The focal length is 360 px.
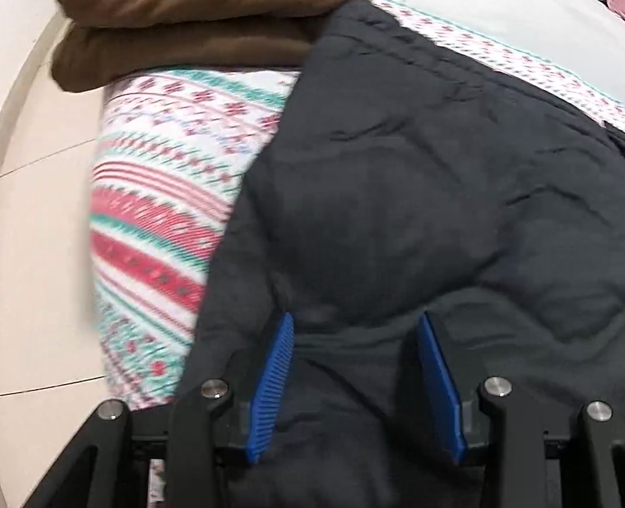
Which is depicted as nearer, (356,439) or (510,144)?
(356,439)

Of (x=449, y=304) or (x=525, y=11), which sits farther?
(x=525, y=11)

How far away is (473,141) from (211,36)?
200 mm

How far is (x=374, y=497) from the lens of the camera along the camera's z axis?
92 mm

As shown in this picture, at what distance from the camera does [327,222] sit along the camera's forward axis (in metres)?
0.14

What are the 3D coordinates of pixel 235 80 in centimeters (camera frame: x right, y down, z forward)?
(-6.1, -12.9, 24.4)

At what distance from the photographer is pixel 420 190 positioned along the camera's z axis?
0.15 m

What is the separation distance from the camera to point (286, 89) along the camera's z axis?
246mm

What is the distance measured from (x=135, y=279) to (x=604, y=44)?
94.2cm

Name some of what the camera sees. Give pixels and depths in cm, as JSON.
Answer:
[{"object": "dark quilted jacket", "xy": [483, 191], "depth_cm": 15.8}, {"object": "folded brown garment", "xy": [192, 1], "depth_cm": 19.7}]

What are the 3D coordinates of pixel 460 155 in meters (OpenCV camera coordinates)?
(0.075, -0.050, 0.167)

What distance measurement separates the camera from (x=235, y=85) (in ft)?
0.78

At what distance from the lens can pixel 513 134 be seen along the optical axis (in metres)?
0.18

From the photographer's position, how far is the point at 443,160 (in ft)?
0.54

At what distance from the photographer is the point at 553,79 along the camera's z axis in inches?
13.12

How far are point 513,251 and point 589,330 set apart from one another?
0.184ft

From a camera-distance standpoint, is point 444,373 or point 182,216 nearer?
point 444,373

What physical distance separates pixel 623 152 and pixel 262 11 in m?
0.34
